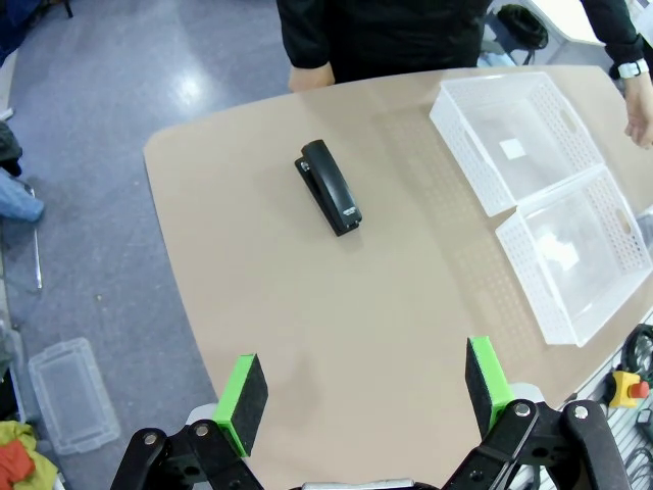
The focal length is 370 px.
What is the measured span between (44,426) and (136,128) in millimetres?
1338

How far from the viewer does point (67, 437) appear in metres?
1.013

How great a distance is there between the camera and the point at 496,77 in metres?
0.529

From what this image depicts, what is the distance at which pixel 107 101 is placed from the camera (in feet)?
4.882

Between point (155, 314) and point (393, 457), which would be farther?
point (155, 314)

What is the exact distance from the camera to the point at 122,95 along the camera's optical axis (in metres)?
1.510

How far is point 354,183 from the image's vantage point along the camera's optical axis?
49.8 centimetres

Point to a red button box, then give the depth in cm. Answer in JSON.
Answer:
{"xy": [633, 389], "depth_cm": 55.6}

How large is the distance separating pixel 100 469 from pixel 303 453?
1.178 metres

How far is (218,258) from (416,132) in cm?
35.2

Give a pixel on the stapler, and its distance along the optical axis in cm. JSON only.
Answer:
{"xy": [330, 186], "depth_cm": 43.5}

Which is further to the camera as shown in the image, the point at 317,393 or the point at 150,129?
the point at 150,129

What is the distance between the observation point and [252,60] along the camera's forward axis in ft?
5.502

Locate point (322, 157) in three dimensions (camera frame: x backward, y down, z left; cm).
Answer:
(-43.8, -11.3, 0.6)

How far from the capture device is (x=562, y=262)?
527 mm

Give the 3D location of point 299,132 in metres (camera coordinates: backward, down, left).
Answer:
(-0.508, -0.169, 0.041)

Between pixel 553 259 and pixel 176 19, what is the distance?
217.9cm

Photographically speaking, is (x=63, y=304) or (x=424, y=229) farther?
(x=63, y=304)

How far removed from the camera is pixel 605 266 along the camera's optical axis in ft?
1.798
